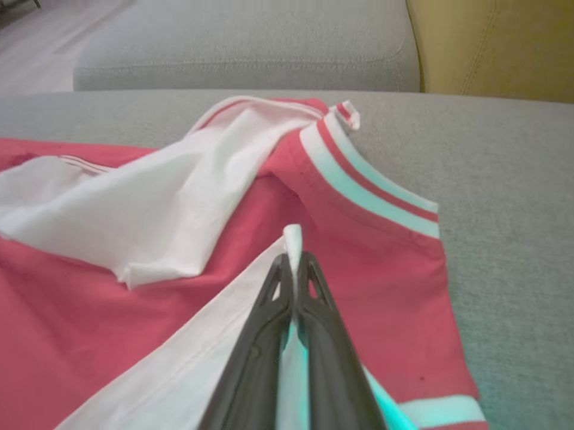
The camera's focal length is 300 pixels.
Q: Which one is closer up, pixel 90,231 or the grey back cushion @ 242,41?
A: pixel 90,231
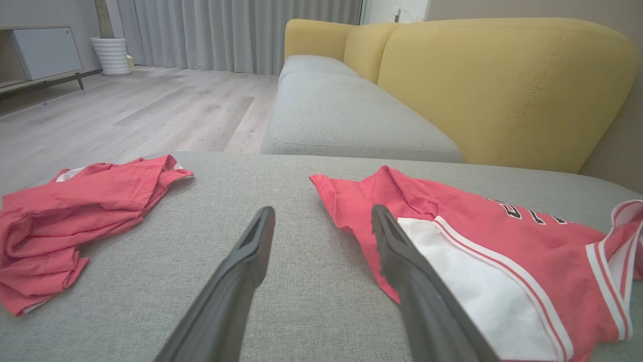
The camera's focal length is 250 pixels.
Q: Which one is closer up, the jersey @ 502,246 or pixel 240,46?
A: the jersey @ 502,246
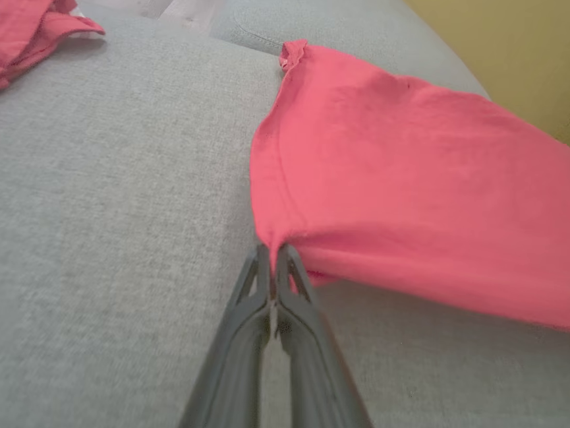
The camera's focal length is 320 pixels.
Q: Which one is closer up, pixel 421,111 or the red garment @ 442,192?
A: the red garment @ 442,192
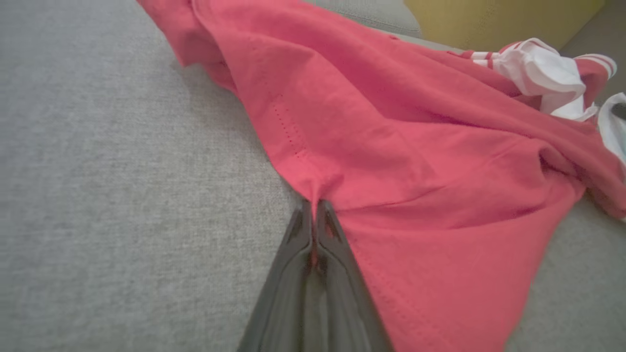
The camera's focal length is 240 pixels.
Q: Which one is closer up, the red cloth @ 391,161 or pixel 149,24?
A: the red cloth @ 391,161
